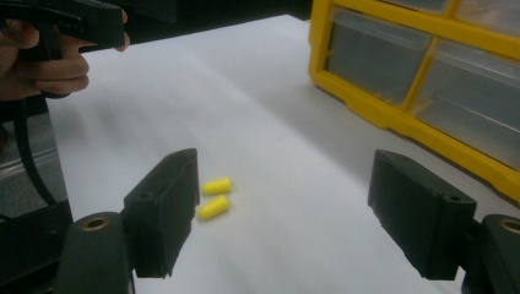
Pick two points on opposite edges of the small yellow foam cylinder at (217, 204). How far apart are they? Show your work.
Actual span ≈ 2.4 cm
Edges: (199, 214), (227, 200)
Span in the image = sqrt((227 - 199)^2 + (214 - 200)^2) = 31 px
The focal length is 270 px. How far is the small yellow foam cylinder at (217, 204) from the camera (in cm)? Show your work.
Distance from the camera = focal length * actual span / span in the image = 270 * 2.4 / 31 = 20.9 cm
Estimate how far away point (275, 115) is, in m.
0.318
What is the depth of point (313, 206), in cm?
22.4
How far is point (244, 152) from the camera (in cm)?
27.0
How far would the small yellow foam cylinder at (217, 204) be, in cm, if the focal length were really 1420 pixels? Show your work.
Distance from the camera = focal length * actual span / span in the image = 1420 * 2.4 / 31 = 109.9 cm
